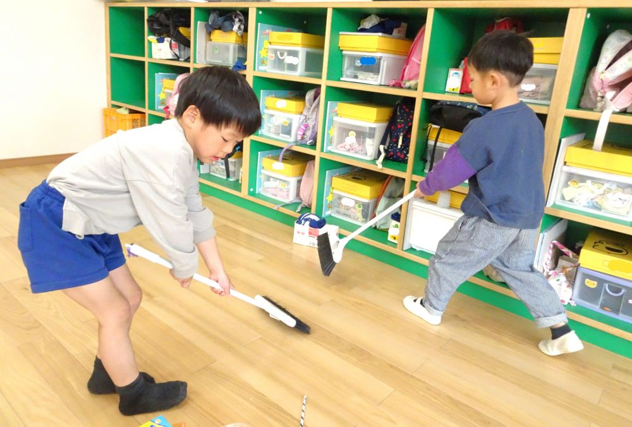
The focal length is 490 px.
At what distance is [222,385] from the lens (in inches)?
53.2

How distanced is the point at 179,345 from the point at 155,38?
8.18 ft

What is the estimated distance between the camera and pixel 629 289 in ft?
5.51

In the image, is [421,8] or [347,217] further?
[347,217]

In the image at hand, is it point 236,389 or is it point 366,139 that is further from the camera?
point 366,139

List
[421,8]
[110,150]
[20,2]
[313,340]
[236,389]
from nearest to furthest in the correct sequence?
[110,150], [236,389], [313,340], [421,8], [20,2]

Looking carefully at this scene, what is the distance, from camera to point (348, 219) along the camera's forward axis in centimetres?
248

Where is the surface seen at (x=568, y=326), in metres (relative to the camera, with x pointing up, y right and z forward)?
(-0.38, 0.86, 1.66)

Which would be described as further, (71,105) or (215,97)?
(71,105)

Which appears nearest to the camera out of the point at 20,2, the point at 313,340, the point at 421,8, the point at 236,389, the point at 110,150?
the point at 110,150

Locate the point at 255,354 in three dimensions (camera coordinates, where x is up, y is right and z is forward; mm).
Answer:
(-435, -188, 1500)

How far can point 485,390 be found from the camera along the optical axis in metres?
1.44

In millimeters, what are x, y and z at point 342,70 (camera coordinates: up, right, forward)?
(709, 130, 2414)

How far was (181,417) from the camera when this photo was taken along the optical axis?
1.22 meters

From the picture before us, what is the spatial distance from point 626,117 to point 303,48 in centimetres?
154

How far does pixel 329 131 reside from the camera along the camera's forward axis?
7.98ft

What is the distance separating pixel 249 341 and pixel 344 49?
1481 mm

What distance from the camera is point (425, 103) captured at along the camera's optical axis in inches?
80.6

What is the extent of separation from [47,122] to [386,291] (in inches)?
111

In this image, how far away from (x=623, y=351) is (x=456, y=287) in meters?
0.60

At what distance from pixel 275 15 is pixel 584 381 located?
2.27 metres

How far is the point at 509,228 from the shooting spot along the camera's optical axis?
1646 millimetres

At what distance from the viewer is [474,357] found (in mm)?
1608
